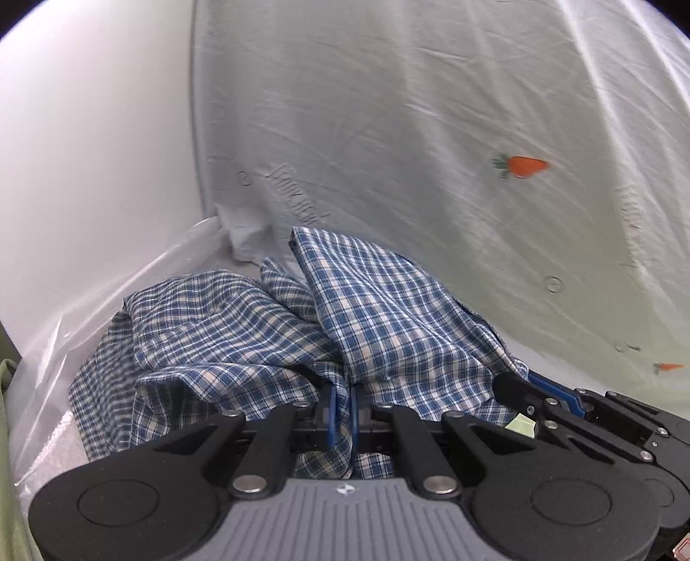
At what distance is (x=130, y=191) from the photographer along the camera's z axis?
33.7cm

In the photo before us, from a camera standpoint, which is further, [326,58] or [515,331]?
[515,331]

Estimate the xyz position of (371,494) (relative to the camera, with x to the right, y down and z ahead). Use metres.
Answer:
(0.005, 0.036, 0.058)

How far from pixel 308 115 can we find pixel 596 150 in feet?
1.21

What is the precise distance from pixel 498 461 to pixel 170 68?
536 mm

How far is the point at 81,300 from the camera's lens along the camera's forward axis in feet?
0.98

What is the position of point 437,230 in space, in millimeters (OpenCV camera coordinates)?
(127, -114, 418)

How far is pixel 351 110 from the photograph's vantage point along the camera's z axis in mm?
352

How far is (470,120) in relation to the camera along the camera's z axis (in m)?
0.30

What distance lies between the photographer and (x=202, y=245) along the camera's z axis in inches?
17.69

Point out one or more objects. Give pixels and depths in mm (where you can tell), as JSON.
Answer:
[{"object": "shirt", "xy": [242, 328]}, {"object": "pale sheet", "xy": [388, 129], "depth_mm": 353}]

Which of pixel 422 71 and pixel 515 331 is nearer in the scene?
pixel 422 71

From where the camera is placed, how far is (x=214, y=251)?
482mm

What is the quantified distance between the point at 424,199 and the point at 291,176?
0.20 m

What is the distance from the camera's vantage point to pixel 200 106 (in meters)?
0.38

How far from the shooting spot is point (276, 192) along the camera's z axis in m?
0.47

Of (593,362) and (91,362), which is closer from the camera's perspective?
(91,362)

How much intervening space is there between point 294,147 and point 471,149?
0.792ft
